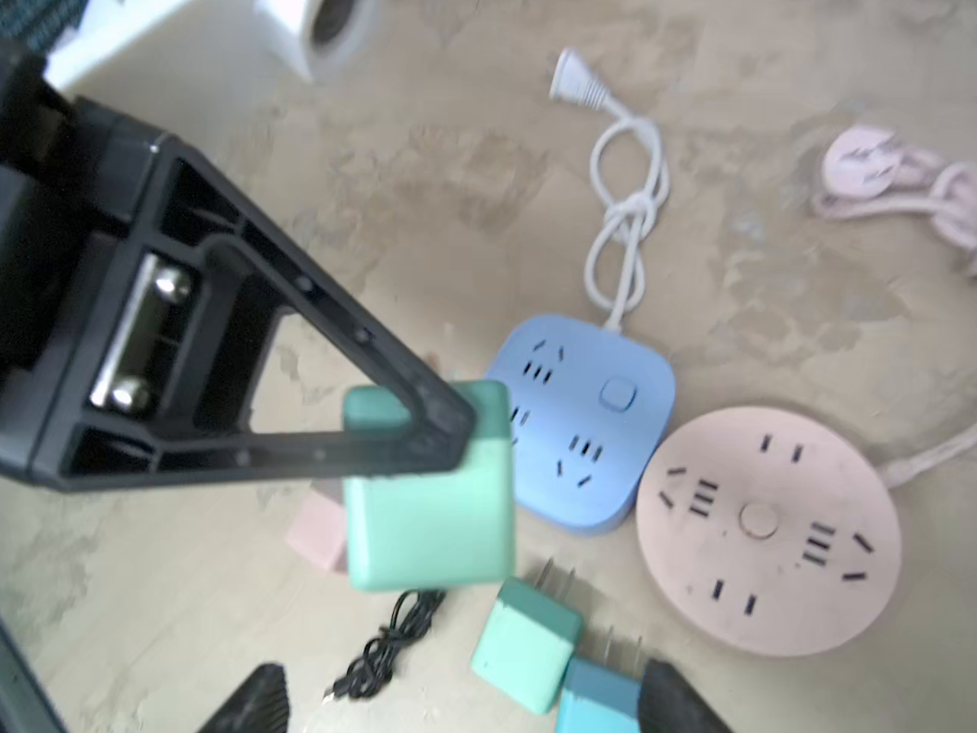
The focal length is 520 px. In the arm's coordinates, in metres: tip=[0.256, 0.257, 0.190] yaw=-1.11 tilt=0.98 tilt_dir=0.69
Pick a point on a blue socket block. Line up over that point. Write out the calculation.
Blue socket block: pixel (588, 429)
Going straight down, the gripper lands at: (567, 694)
Error right in the image ≈ 0.022 m
Error up in the image ≈ 0.111 m
Image right, in the arm's axes = (cos(yaw), sin(yaw)) = (cos(-1.11), sin(-1.11)) = (0.445, -0.896)
Image up, in the arm's axes = (-sin(yaw), cos(yaw)) = (0.896, 0.445)
Move = error right × image right + error up × image up = 0.022 × (0.445, -0.896) + 0.111 × (0.896, 0.445) = (0.109, 0.030) m
Target = tip + move = (0.256, 0.257) + (0.109, 0.030) = (0.365, 0.287) m
Length of the move = √(0.109² + 0.030²) = 0.113 m
Lined up before moving (within 0.02 m)? 0.113 ≥ 0.02, so no
